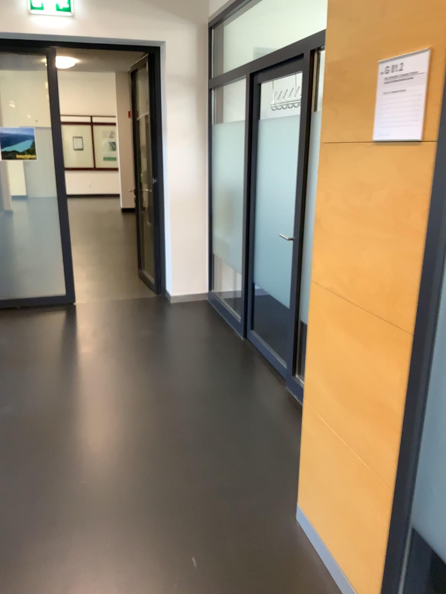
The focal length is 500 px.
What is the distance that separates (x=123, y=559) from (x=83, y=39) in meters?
4.05

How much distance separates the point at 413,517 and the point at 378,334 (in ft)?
1.76

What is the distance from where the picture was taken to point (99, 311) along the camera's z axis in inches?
189

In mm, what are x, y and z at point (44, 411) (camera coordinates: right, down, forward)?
(-1081, 732, 3031)

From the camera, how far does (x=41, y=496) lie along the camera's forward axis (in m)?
2.29

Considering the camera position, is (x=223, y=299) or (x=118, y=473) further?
(x=223, y=299)

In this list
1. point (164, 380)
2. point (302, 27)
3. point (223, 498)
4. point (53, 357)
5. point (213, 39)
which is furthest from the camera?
point (213, 39)

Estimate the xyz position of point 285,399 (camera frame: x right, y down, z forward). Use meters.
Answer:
(0.41, 0.70, 3.19)

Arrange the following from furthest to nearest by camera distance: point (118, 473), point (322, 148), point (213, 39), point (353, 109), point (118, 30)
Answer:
point (213, 39), point (118, 30), point (118, 473), point (322, 148), point (353, 109)

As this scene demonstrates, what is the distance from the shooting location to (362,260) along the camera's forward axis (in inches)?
60.4

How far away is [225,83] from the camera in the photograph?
4723 mm

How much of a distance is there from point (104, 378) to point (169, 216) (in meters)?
1.98

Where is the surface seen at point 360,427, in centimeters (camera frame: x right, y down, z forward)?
(45, 45, 162)

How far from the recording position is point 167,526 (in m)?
2.12

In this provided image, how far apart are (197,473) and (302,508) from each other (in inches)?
22.8

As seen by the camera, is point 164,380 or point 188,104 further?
point 188,104

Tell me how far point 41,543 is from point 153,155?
12.2 ft

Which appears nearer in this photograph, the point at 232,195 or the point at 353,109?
the point at 353,109

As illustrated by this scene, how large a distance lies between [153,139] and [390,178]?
3.85 metres

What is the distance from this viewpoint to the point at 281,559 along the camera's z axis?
197 centimetres

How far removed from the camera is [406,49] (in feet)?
4.18

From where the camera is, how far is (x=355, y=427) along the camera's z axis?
5.42 ft

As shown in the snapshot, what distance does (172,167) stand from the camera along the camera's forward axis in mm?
4863
